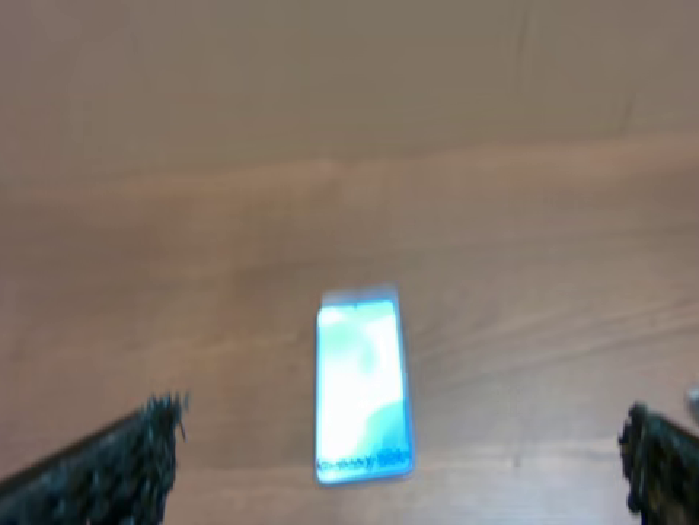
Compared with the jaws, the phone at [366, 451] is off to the left.
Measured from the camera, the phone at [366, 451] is 36.1 cm away.
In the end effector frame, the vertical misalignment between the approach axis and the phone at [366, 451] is 21.5 cm down.
